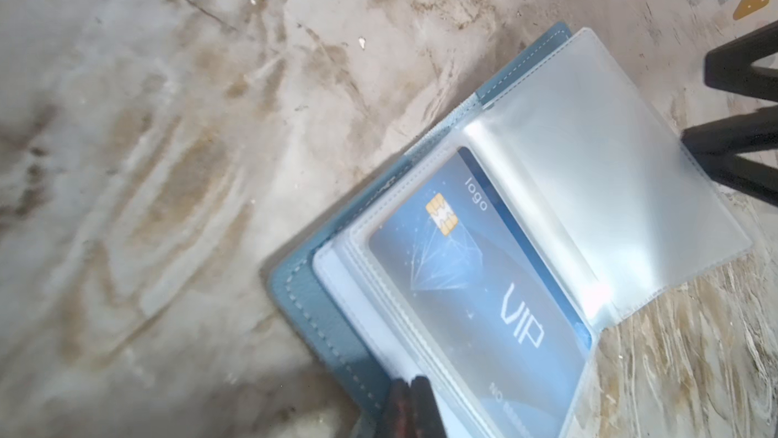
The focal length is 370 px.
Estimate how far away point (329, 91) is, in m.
0.114
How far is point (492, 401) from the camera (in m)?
0.104
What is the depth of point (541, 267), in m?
0.133
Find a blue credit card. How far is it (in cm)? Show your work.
Position in the image: (465, 266)
Opposite edges: (414, 192), (567, 414)
Span in the image = √((567 − 414)² + (414 − 192)²) = 270 px
Real span ≈ 8.3 cm
Distance = focal length × real span ÷ span in the image = 370 × 8.3 ÷ 270 = 11.4 cm
